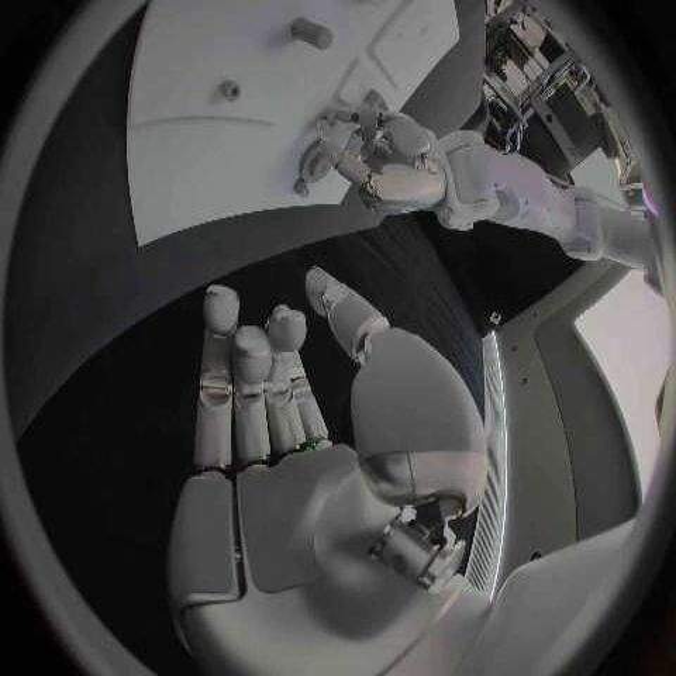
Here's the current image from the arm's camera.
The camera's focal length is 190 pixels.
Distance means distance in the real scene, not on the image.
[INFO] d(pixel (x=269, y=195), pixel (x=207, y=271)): 5.1in
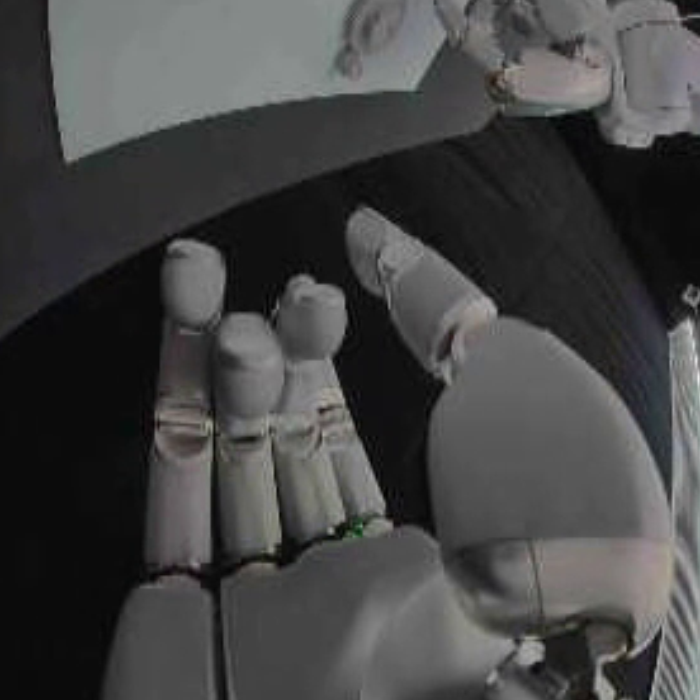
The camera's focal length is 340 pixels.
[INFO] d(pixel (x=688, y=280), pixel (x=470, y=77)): 192.0in
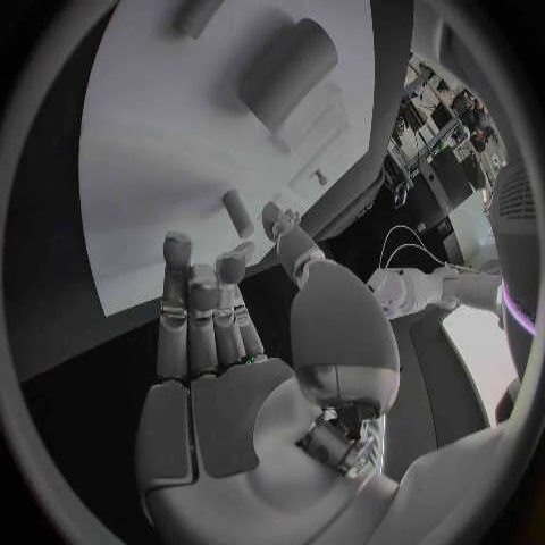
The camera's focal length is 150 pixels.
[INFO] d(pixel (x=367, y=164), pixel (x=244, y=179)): 15.8in
